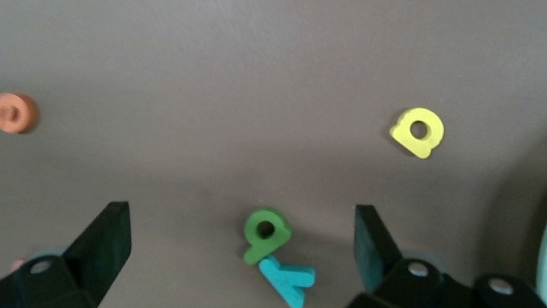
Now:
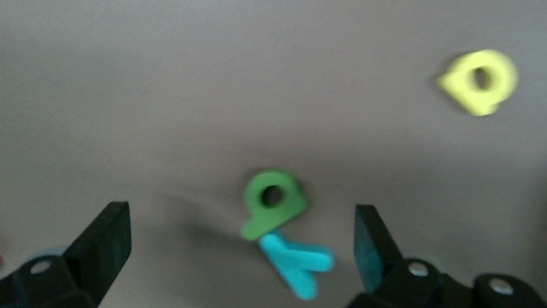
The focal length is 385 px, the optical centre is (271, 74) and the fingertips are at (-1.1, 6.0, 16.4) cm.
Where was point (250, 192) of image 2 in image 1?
[248, 226]
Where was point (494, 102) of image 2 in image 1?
[431, 147]
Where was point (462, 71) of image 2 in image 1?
[404, 124]
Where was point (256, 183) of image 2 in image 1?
[252, 219]
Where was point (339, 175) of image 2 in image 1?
[317, 210]
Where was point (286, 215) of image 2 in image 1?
[278, 243]
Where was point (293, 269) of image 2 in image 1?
[286, 286]
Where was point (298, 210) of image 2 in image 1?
[287, 239]
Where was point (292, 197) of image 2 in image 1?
[282, 229]
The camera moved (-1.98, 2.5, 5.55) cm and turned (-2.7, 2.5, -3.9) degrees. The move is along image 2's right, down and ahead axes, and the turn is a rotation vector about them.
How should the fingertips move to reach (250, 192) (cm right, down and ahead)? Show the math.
In image 1: (248, 226)
Lens distortion: small
Without the rotation = (248, 226) rotated by (2.7, -2.5, 3.9) degrees = (222, 204)
Parallax in x = 222 - 250 = -28 px
Pixels from centre = 222 - 271 = -49 px
Depth = (focal length × move right - pixels from centre × move ahead) / parallax = (385 × (-1.98) - (-49) × 5.55) / (-28) = (-762.3 - (-271.95)) / (-28) = -490.35 / (-28) = 17.5 cm
Right of the camera = (x - centre x) × depth / focal length = (250 - 271) × 17.5 / 385 = -1.0 cm
Down from the camera = (y - centre y) × depth / focal length = (192 - 74) × 17.5 / 385 = 5.4 cm
Offset = (right, down, depth) - fingertips = (-1.0, 5.4, 17.5) - (-1.1, 6.0, 16.4) = (0.1, -0.6, 1.1) cm
Would closing now pinch that exact spot? maybe
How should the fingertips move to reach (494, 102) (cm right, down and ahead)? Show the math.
In image 1: (431, 147)
Lens distortion: small
Without the rotation = (431, 147) rotated by (2.7, -2.5, 3.9) degrees = (406, 137)
Parallax in x = 406 - 494 = -88 px
Pixels from centre = 406 - 271 = 135 px
Depth = (focal length × move right - pixels from centre × move ahead) / parallax = (385 × (-1.98) - 135 × 5.55) / (-88) = (-762.3 - 749.25) / (-88) = -1511.55 / (-88) = 17.2 cm
Right of the camera = (x - centre x) × depth / focal length = (494 - 271) × 17.2 / 385 = 10.0 cm
Down from the camera = (y - centre y) × depth / focal length = (102 - 74) × 17.2 / 385 = 1.3 cm
Offset = (right, down, depth) - fingertips = (10.0, 1.3, 17.2) - (-1.1, 6.0, 16.4) = (11.1, -4.7, 0.8) cm
Would closing now pinch that exact spot? no
